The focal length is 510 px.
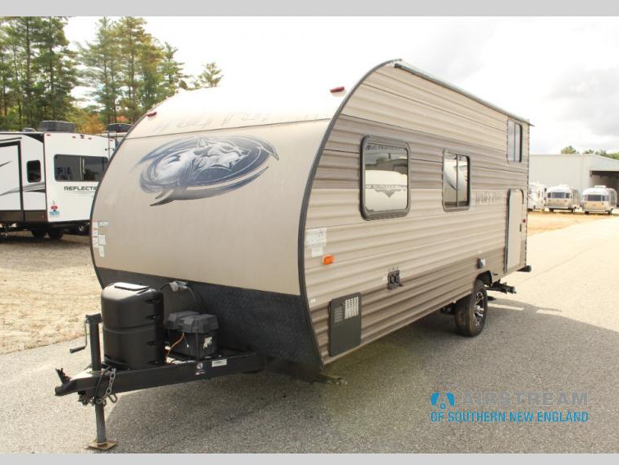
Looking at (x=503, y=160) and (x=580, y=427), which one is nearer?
(x=580, y=427)

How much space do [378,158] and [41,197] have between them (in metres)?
11.9

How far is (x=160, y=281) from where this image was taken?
457 centimetres

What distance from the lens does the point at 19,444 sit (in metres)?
3.78

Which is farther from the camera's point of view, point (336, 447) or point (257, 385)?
point (257, 385)

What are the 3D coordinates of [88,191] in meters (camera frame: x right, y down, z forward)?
(-6.08, -1.12, 13.96)

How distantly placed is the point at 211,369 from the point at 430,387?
2283 mm

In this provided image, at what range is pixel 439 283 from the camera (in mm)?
5574

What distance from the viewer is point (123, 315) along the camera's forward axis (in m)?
3.73

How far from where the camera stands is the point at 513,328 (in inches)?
280

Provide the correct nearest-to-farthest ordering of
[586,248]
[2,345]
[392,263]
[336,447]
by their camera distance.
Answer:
[336,447] → [392,263] → [2,345] → [586,248]

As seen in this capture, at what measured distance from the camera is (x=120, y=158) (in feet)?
16.5

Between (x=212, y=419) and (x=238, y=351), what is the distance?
0.61m

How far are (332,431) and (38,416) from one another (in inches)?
96.1

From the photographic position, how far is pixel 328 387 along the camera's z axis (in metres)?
4.90

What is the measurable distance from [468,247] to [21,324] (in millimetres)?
5953

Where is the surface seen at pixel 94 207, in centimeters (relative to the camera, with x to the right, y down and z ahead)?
(-215, -25, 509)

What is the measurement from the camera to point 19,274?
10.3 m

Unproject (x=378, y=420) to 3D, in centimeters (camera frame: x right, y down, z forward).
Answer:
(58, 158, 425)

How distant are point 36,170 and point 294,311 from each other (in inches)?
481

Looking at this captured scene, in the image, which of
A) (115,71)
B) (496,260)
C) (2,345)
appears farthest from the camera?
(115,71)

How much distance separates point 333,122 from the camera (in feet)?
12.4
